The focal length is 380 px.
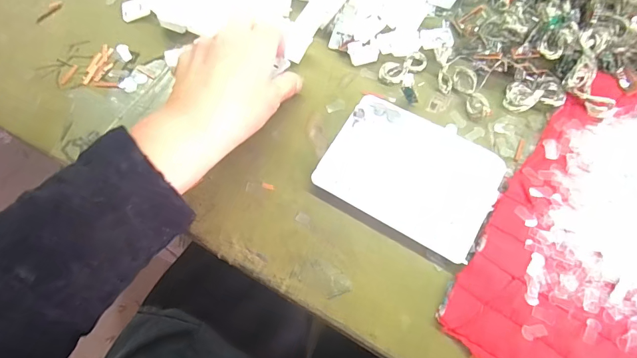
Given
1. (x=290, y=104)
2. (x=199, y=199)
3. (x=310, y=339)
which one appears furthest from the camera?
(x=310, y=339)

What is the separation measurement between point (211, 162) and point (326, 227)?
0.101 meters

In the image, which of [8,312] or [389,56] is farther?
[389,56]

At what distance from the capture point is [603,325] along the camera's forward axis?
26.5cm

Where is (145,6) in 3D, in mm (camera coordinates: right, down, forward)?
(-168, -168, 368)

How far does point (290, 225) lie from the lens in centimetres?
29.8

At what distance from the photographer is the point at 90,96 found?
340 mm

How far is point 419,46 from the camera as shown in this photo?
0.351 meters

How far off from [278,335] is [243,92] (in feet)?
0.822

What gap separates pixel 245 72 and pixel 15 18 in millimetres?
274

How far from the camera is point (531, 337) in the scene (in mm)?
263

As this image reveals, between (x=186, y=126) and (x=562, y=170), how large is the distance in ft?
0.946

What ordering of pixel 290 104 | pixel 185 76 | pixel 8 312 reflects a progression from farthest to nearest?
pixel 290 104, pixel 185 76, pixel 8 312

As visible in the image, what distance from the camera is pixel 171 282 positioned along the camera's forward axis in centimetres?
41.3

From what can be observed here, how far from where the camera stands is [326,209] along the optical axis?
30.1 centimetres

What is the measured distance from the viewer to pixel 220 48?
0.266 m

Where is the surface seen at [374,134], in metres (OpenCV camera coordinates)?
(0.047, -0.037, 0.319)

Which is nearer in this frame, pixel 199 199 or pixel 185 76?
pixel 185 76

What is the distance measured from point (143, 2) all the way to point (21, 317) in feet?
0.969

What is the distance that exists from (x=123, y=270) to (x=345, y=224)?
15.8 centimetres

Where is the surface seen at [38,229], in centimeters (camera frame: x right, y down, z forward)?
(-15.7, 2.9, 21.3)

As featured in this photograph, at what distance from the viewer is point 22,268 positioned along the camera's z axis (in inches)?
8.17

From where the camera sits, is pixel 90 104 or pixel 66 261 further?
pixel 90 104
